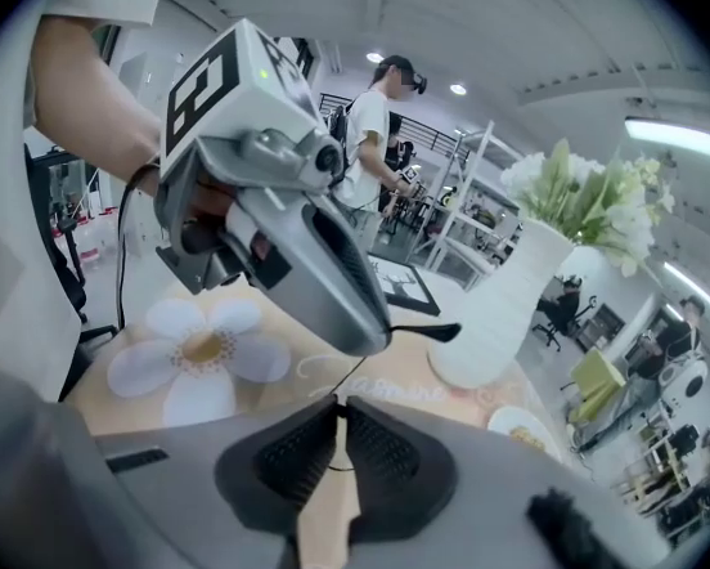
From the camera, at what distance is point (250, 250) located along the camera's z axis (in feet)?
0.33

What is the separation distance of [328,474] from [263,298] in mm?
216

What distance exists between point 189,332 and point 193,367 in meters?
0.05

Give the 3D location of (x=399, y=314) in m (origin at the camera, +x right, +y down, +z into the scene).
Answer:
(0.075, 0.051, 0.319)

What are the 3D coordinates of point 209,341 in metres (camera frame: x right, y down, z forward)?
(-0.150, 0.057, 0.163)

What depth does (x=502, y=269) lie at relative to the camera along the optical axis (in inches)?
7.16

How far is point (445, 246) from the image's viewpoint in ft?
6.42

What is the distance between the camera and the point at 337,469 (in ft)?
0.36

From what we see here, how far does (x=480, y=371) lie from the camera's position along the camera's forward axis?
0.18m

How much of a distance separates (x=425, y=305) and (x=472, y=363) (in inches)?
7.34

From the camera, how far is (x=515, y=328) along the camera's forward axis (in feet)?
0.53

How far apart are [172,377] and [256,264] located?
141mm

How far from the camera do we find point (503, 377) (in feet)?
0.83

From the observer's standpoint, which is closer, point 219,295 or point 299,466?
point 299,466

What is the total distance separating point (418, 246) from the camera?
2.67 m

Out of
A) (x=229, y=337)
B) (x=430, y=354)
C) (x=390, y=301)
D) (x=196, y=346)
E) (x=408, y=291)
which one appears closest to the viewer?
(x=196, y=346)

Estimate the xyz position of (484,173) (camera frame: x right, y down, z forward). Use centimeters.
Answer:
(159.5, -139.5, 199.7)

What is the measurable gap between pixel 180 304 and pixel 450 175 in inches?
109.23

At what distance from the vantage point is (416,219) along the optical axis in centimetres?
373.9

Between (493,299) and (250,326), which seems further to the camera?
(250,326)

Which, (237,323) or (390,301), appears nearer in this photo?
(237,323)

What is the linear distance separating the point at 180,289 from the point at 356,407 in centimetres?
27.3

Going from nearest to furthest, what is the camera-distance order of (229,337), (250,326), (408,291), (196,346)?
1. (196,346)
2. (229,337)
3. (250,326)
4. (408,291)
